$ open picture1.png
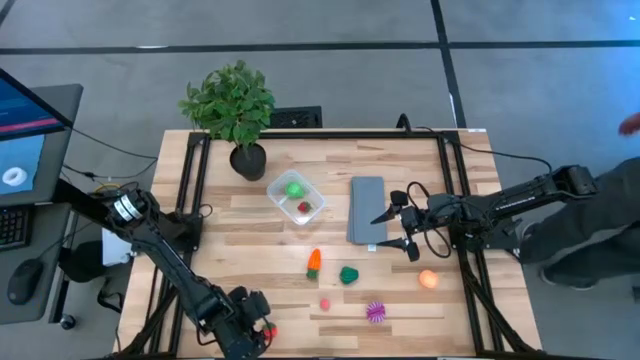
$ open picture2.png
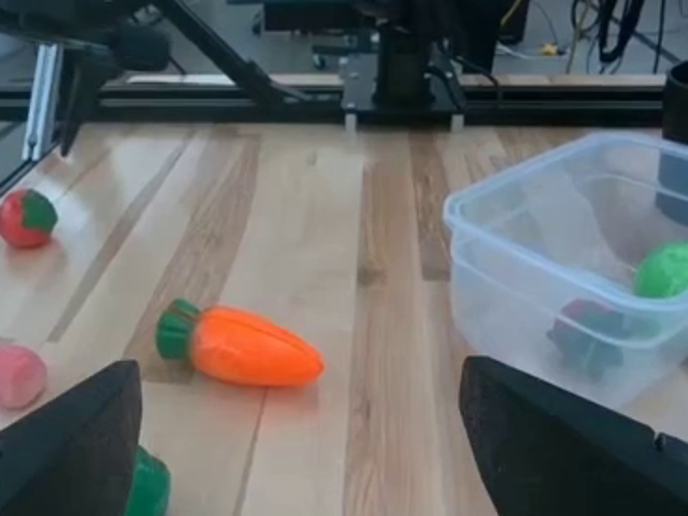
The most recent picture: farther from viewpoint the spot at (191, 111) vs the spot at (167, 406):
spot at (191, 111)
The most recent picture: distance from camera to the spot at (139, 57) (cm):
42
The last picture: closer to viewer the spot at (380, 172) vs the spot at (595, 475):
spot at (595, 475)
